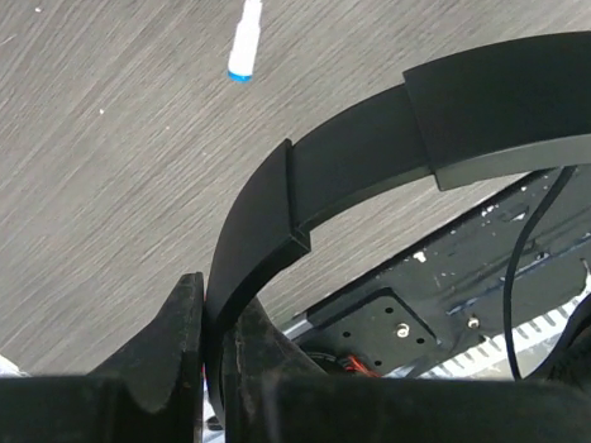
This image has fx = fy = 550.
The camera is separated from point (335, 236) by 40.4cm.
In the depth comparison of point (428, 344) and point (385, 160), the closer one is point (385, 160).
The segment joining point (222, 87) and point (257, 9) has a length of 15.1cm.
